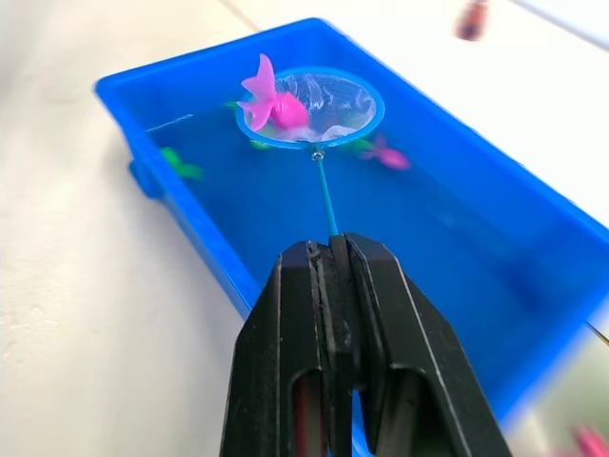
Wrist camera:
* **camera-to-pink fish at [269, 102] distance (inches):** 8.0
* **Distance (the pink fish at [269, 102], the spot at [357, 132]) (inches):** 2.1
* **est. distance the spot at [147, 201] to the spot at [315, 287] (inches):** 10.0
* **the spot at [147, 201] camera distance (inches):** 11.4
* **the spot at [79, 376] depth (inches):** 8.5
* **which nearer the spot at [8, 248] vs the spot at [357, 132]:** spot at [357, 132]
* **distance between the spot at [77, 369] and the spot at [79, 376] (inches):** 0.2
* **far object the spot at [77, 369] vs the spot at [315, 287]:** spot at [77, 369]
